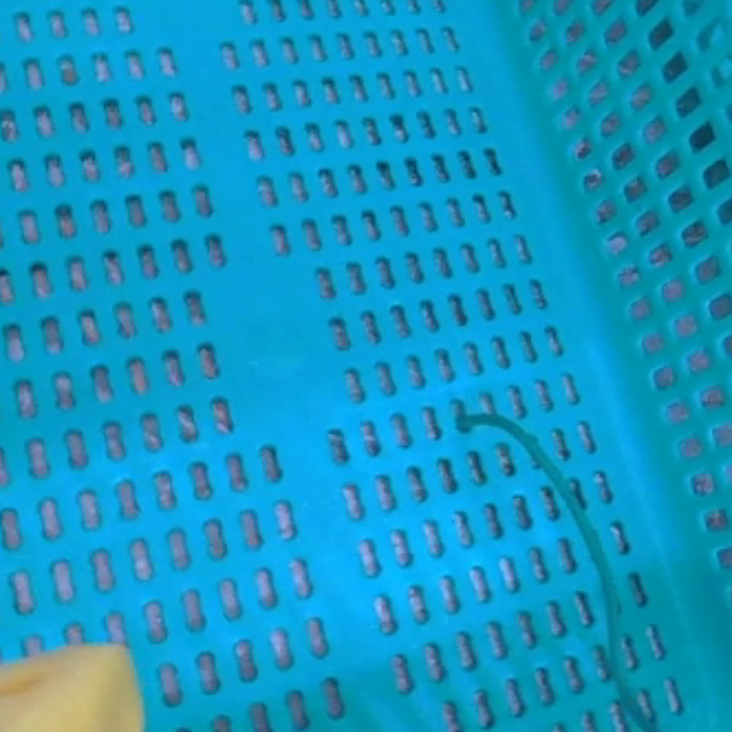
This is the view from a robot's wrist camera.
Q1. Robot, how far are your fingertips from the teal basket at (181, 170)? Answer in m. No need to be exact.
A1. 0.19 m.

